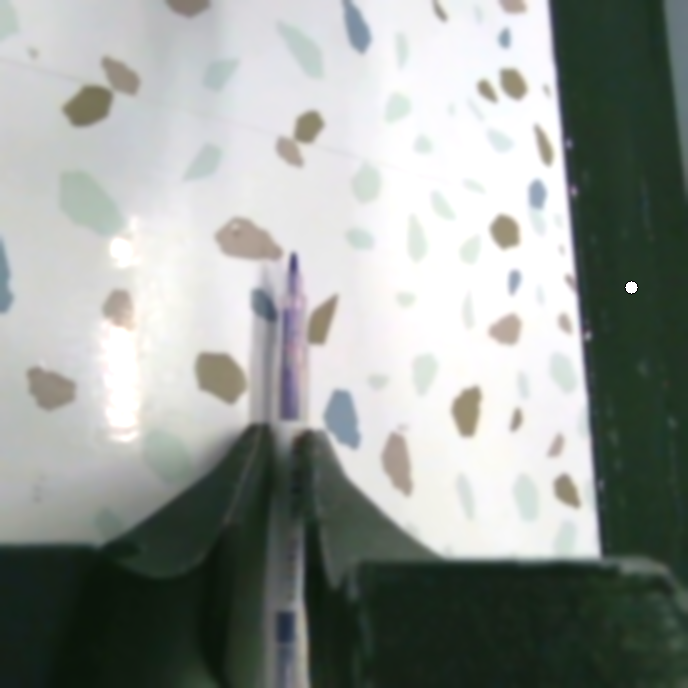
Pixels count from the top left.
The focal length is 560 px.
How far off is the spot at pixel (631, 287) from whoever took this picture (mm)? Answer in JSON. {"answer_mm": 278}
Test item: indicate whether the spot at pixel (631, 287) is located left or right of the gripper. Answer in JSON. {"answer": "right"}
